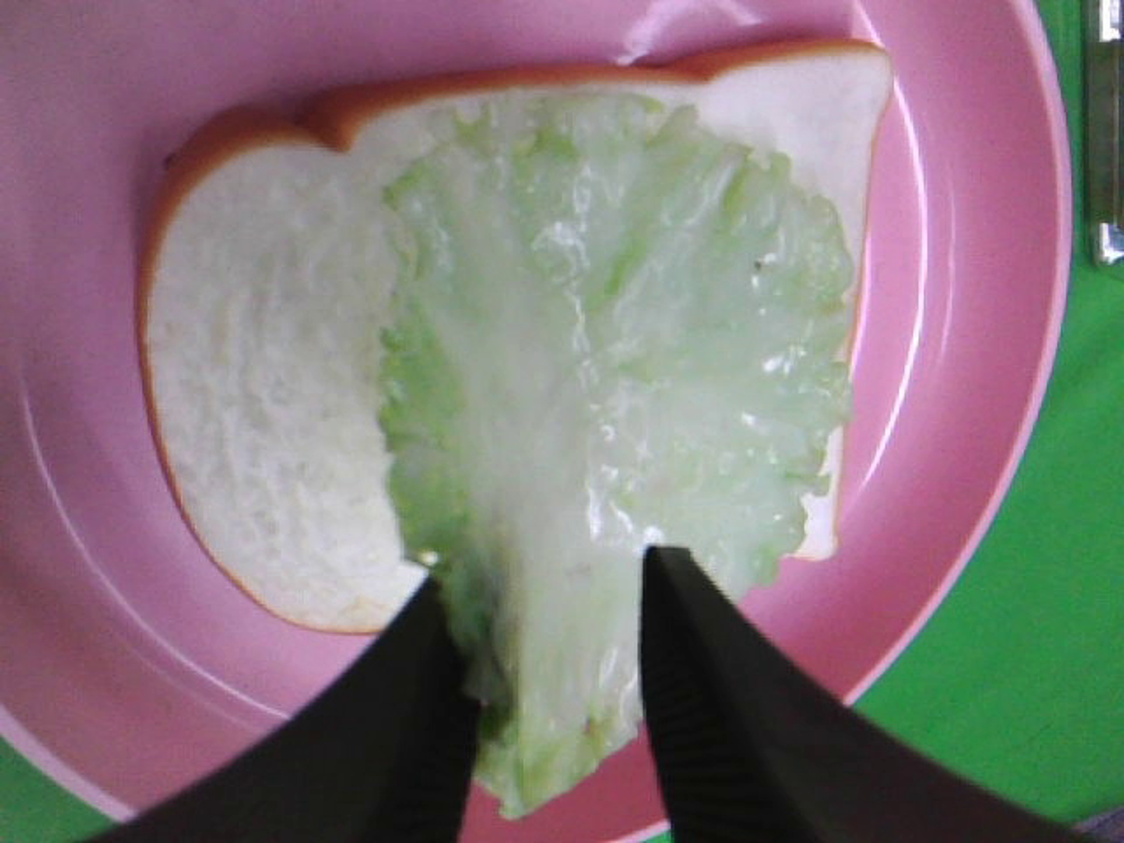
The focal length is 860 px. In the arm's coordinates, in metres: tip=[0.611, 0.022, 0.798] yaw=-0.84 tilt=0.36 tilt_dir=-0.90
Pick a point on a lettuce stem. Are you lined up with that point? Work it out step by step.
Lettuce stem: at (545, 650)
Going straight down, the gripper lands at: (558, 610)
Offset right in the picture ≈ -0.007 m
Offset up in the picture ≈ 0.007 m (measured in the arm's xy plane; from this camera angle, the point appears below the landing spot)
Picture right, in the arm's axes = (cos(yaw), sin(yaw)) = (cos(-0.84), sin(-0.84)) = (0.667, -0.745)
Picture up, in the arm's axes = (-sin(yaw), cos(yaw)) = (0.745, 0.667)
Move = offset right × picture right + offset up × picture up = -0.007 × (0.667, -0.745) + 0.007 × (0.745, 0.667) = (0.001, 0.010) m
Goal = tip + move = (0.611, 0.022) + (0.001, 0.010) = (0.612, 0.032) m
Length of the move = √(0.001² + 0.010²) = 0.010 m
Lined up (within 0.02 m)? 0.010 < 0.02, so yes
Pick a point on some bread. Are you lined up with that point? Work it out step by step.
Bread: at (246, 441)
Going straight down, the gripper lands at: (558, 610)
Offset right in the picture ≈ -0.038 m
Offset up in the picture ≈ 0.013 m
Picture right, in the arm's axes = (cos(yaw), sin(yaw)) = (cos(-0.84), sin(-0.84)) = (0.667, -0.745)
Picture up, in the arm's axes = (-sin(yaw), cos(yaw)) = (0.745, 0.667)
Move = offset right × picture right + offset up × picture up = -0.038 × (0.667, -0.745) + 0.013 × (0.745, 0.667) = (-0.016, 0.037) m
Goal = tip + move = (0.611, 0.022) + (-0.016, 0.037) = (0.595, 0.059) m
Length of the move = √((-0.016)² + 0.037²) = 0.040 m
Lined up (within 0.02 m)? 0.040 ≥ 0.02, so no
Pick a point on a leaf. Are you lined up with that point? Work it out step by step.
Leaf: at (613, 352)
Going straight down, the gripper lands at: (558, 610)
Offset right in the picture ≈ 0.009 m
Offset up in the picture ≈ 0.036 m
Picture right, in the arm's axes = (cos(yaw), sin(yaw)) = (cos(-0.84), sin(-0.84)) = (0.667, -0.745)
Picture up, in the arm's axes = (-sin(yaw), cos(yaw)) = (0.745, 0.667)
Move = offset right × picture right + offset up × picture up = 0.009 × (0.667, -0.745) + 0.036 × (0.745, 0.667) = (0.033, 0.017) m
Goal = tip + move = (0.611, 0.022) + (0.033, 0.017) = (0.644, 0.039) m
Length of the move = √(0.033² + 0.017²) = 0.037 m
Lined up (within 0.02 m)? 0.037 ≥ 0.02, so no
